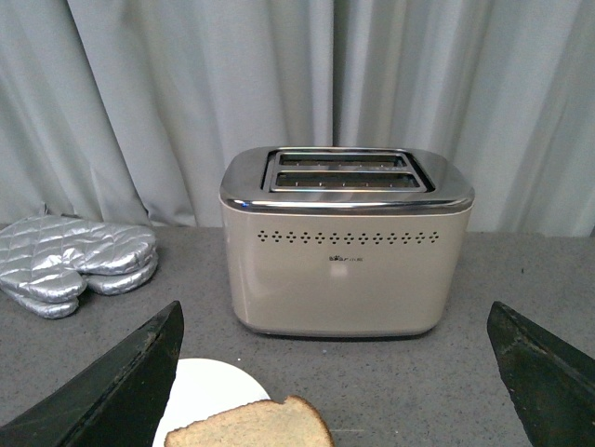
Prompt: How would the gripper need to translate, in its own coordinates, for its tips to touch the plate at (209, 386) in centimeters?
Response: 9.8 cm left; 25.6 cm down; 16.6 cm forward

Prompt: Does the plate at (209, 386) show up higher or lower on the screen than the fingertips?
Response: lower

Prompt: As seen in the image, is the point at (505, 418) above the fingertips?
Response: no

